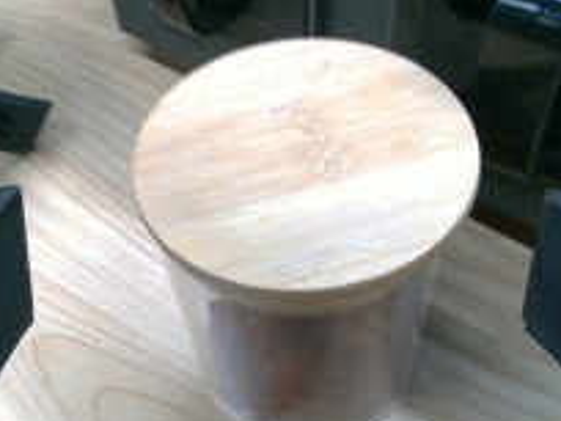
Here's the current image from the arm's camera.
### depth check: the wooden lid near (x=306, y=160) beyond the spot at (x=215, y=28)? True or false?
false

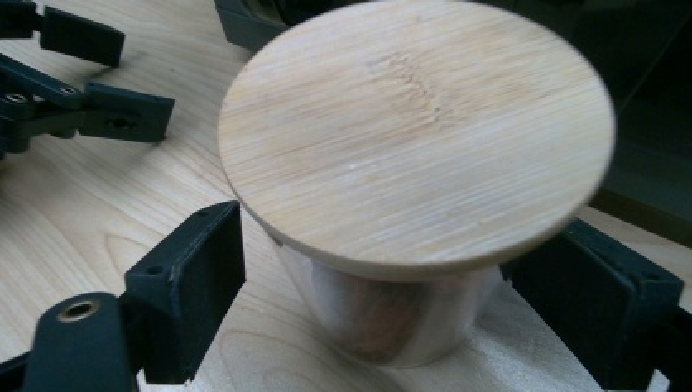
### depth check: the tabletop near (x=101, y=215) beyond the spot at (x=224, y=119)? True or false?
true

